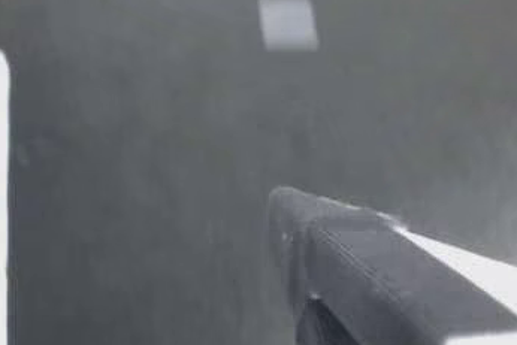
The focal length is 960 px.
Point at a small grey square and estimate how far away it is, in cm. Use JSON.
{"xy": [287, 15], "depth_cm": 34.0}
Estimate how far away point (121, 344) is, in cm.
29.1
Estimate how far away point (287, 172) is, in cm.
31.4
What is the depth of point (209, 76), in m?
0.33
